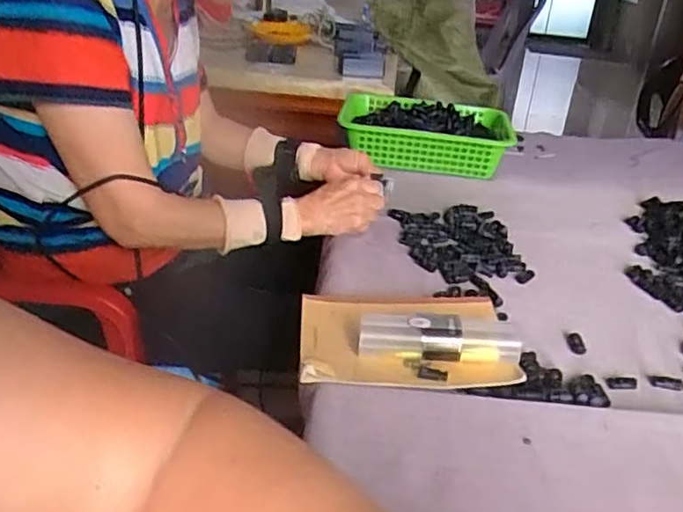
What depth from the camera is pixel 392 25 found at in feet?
7.533

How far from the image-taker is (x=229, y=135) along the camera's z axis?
104.2cm

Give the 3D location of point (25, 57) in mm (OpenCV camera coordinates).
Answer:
(-335, -211, 693)

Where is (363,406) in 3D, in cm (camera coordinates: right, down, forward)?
(1.9, 12.9, 54.2)

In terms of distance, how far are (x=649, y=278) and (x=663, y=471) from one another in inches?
15.33

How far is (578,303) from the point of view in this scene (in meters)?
0.772

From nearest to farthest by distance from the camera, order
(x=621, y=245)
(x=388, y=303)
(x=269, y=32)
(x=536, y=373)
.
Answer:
(x=536, y=373)
(x=388, y=303)
(x=621, y=245)
(x=269, y=32)

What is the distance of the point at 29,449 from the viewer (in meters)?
0.248

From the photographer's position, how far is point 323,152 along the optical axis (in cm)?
98.8

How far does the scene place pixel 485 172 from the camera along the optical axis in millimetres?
1063

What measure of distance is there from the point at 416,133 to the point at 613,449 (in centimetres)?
65.2

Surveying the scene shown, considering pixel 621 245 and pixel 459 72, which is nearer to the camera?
pixel 621 245

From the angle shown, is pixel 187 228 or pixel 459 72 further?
pixel 459 72

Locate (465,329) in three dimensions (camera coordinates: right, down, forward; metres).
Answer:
(0.121, 0.072, 0.614)

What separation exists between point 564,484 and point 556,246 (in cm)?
47.6

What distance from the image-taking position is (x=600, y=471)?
1.614 ft

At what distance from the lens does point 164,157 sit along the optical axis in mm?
840

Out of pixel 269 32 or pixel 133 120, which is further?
pixel 269 32

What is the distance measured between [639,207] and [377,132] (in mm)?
452

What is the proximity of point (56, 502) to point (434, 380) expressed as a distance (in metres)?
0.388

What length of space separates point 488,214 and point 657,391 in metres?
0.384

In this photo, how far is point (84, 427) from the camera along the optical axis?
0.265 meters

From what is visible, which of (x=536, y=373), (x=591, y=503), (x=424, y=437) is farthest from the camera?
(x=536, y=373)
